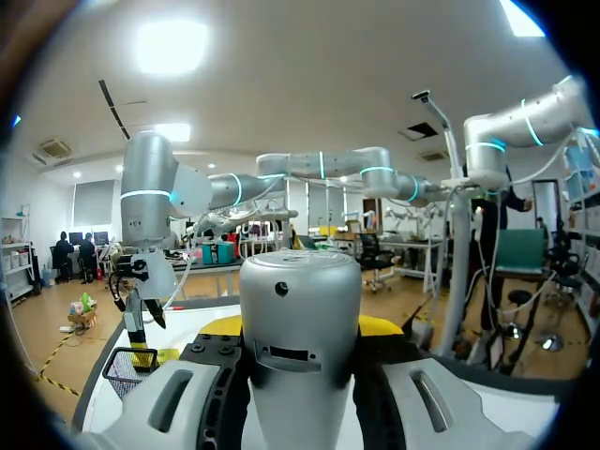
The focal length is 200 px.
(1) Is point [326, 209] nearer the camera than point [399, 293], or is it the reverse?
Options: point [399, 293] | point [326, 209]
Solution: point [399, 293]
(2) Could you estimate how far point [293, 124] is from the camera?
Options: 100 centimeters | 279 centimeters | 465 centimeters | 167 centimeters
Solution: 279 centimeters
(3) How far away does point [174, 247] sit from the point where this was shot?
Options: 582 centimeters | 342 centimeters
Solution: 342 centimeters
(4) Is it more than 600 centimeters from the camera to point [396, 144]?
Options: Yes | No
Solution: No
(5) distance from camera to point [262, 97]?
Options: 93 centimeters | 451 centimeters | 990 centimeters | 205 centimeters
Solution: 205 centimeters
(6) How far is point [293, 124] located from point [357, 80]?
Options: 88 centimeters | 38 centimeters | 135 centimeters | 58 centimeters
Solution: 135 centimeters
